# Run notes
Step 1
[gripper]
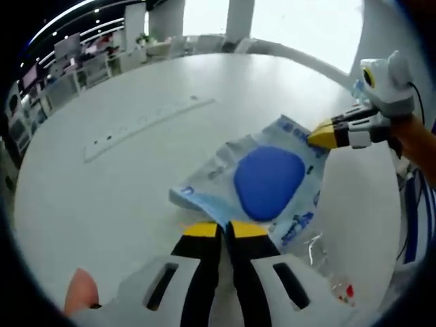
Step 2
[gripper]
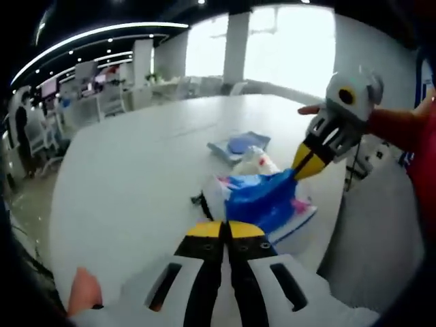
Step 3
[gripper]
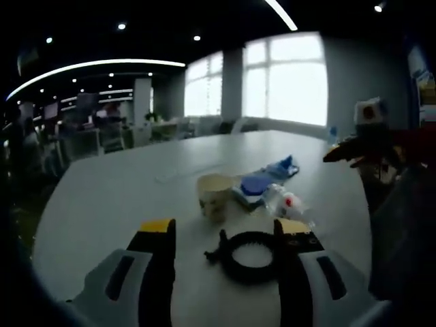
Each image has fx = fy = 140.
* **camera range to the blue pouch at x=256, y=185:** 39.9 cm
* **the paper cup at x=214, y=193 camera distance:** 23.6 cm
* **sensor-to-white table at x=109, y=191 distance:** 32.8 cm
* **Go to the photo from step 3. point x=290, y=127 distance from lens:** 231.3 cm
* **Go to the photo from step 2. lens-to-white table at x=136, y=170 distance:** 34.3 cm
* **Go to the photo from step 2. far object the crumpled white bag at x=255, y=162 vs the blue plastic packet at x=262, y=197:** The crumpled white bag
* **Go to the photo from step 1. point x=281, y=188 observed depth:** 14.8 cm
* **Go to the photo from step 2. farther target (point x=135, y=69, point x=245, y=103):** Point x=135, y=69
